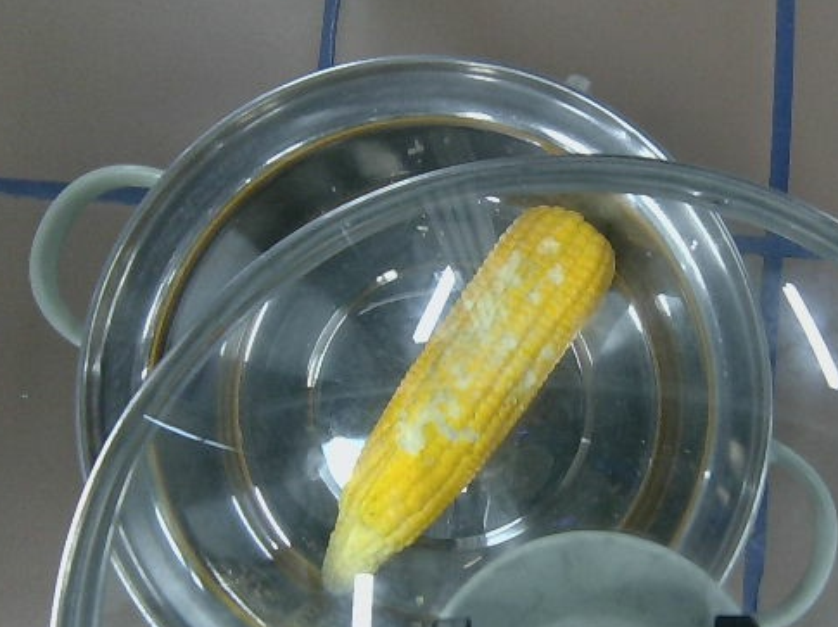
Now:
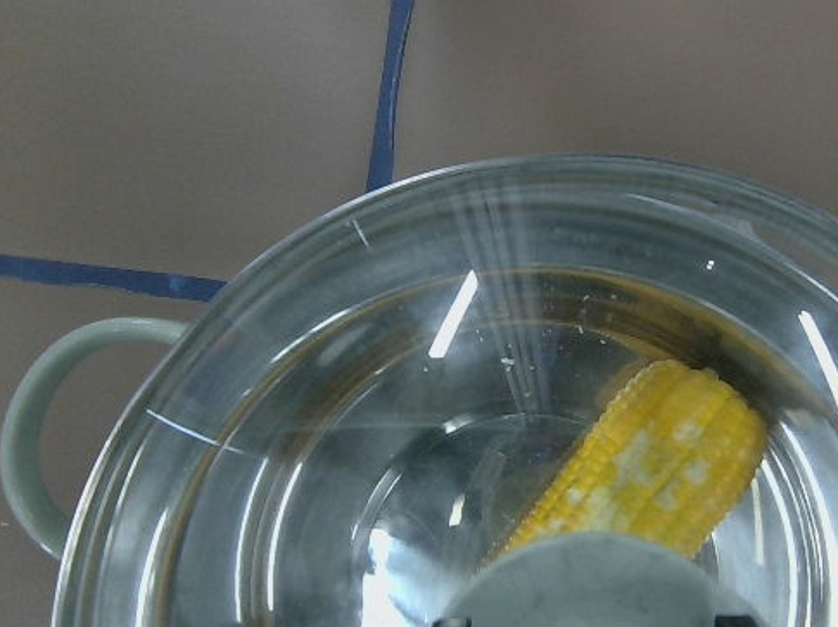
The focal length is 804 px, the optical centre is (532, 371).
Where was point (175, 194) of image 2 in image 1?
[161, 124]
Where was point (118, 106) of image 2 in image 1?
[113, 57]
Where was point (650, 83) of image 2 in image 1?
[538, 18]
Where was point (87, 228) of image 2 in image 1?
[91, 155]
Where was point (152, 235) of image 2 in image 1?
[144, 157]
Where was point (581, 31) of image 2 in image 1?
out of view
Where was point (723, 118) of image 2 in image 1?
[597, 42]
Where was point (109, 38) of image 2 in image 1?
[104, 4]
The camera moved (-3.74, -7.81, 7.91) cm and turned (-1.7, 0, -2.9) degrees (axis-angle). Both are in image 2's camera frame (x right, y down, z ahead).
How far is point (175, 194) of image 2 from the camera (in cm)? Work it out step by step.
Same point in image 1: (161, 124)
Lens distortion: small
With the camera's turn undone = (161, 124) rotated by (1.7, 0, 2.9) degrees = (171, 79)
Parallax in y = 79 - 194 = -115 px
Pixels from centre = 79 - 371 = -292 px
Depth = (focal length * move down - pixels from centre * move ahead) / parallax = (804 * (-7.81) - (-292) * 7.91) / (-115) = (-6279.24 - (-2309.72)) / (-115) = -3969.52 / (-115) = 34.5 cm
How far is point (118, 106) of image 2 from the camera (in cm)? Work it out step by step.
Same point in image 1: (113, 57)
Lens distortion: small
With the camera's turn undone = (113, 57) rotated by (1.7, 0, 2.9) degrees = (125, 8)
Parallax in y = 8 - 106 = -98 px
Pixels from centre = 8 - 371 = -363 px
Depth = (focal length * move down - pixels from centre * move ahead) / parallax = (804 * (-7.81) - (-363) * 7.91) / (-98) = (-6279.24 - (-2871.33)) / (-98) = -3407.91 / (-98) = 34.8 cm
